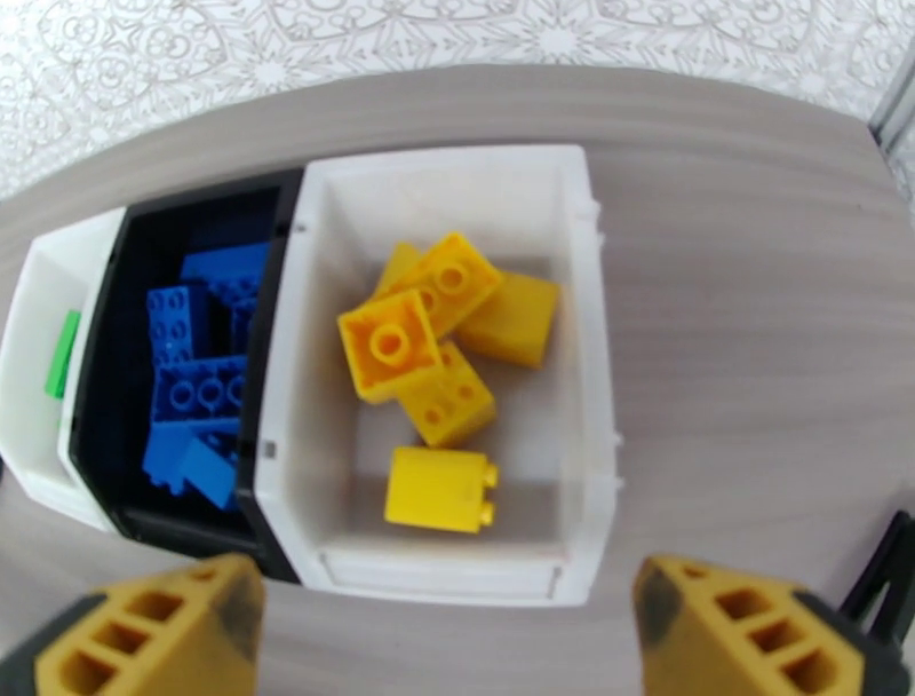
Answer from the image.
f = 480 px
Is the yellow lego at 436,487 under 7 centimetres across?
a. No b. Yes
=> b
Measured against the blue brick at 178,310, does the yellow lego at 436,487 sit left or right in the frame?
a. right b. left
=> a
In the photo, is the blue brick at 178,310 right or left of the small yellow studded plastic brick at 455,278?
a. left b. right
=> a
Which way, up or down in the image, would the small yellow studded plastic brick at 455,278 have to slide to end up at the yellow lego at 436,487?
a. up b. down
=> b
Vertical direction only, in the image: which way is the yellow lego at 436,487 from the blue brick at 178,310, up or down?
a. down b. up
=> a
